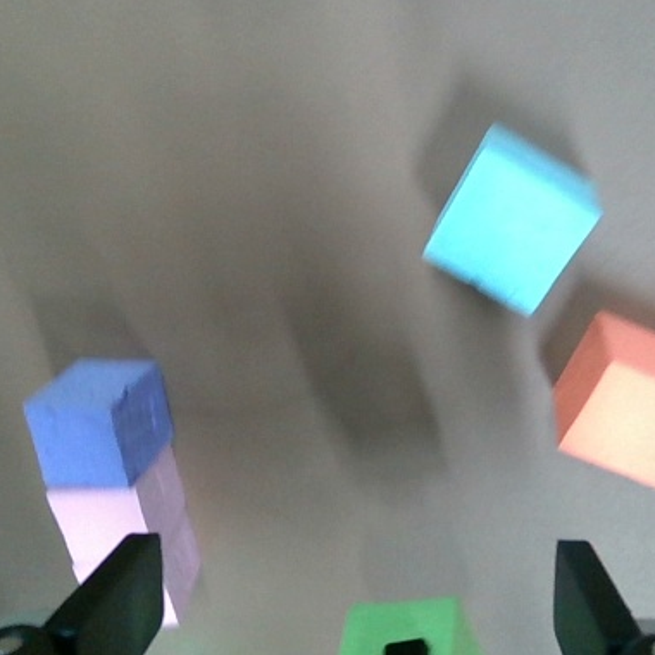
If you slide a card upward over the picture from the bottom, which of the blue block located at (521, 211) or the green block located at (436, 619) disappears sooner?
the green block
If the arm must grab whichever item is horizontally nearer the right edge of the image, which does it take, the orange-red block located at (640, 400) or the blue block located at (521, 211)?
the orange-red block
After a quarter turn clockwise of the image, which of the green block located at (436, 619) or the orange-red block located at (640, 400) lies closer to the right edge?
the orange-red block
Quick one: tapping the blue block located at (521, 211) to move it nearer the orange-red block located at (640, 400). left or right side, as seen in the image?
left
